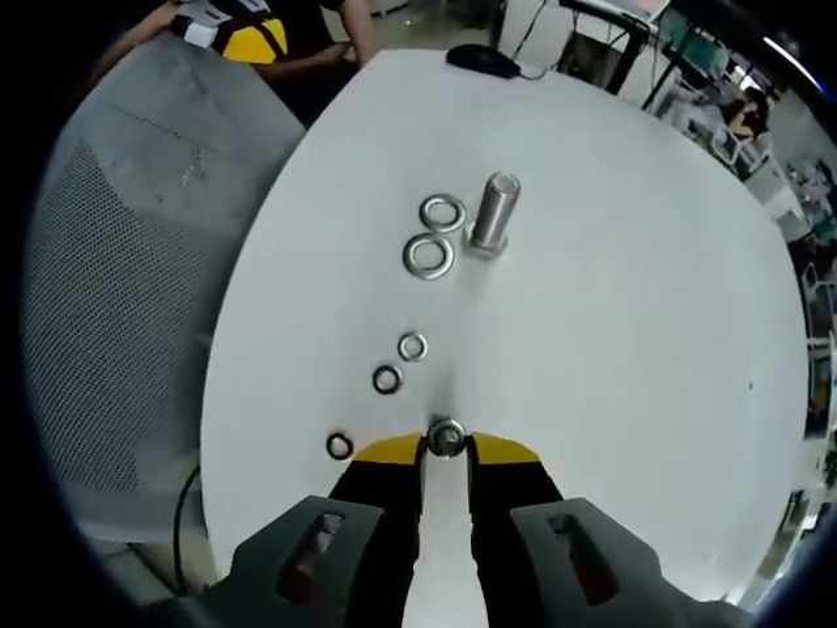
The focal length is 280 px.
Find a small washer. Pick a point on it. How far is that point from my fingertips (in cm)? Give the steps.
Where the fingertips would meet: at (460, 426), depth ≈ 12.8 cm
Small washer: at (440, 199), depth ≈ 20.8 cm
Ahead = object depth − fingertip depth = 20.8 − 12.8 = 8.0 cm
Right of the fingertips ≈ -0.9 cm
Down from the fingertips ≈ -14.6 cm
Distance = √(ahead² + right² + down²) = √(8.0² + (-0.9)² + (-14.6)²) = 16.7 cm
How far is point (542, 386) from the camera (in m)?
0.171
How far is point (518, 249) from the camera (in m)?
0.198
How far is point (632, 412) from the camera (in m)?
0.165
